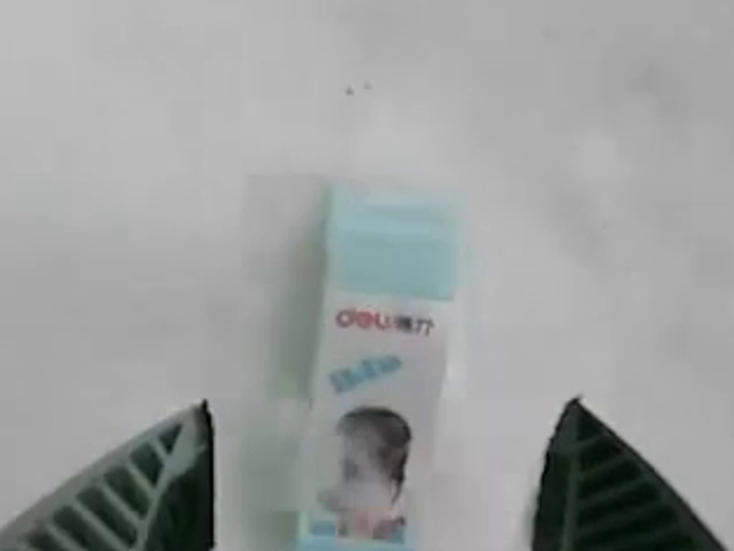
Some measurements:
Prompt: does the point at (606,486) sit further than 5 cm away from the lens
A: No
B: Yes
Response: B: Yes

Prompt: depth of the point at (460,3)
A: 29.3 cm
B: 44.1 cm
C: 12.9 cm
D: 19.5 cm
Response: C: 12.9 cm

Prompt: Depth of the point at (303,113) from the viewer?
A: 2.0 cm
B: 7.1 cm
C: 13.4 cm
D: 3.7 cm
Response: C: 13.4 cm

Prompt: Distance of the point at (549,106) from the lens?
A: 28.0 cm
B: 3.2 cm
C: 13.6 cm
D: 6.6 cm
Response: C: 13.6 cm

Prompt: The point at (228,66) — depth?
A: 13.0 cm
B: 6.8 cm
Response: A: 13.0 cm

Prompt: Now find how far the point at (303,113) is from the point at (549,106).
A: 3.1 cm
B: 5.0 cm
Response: A: 3.1 cm

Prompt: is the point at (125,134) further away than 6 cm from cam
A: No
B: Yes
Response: B: Yes

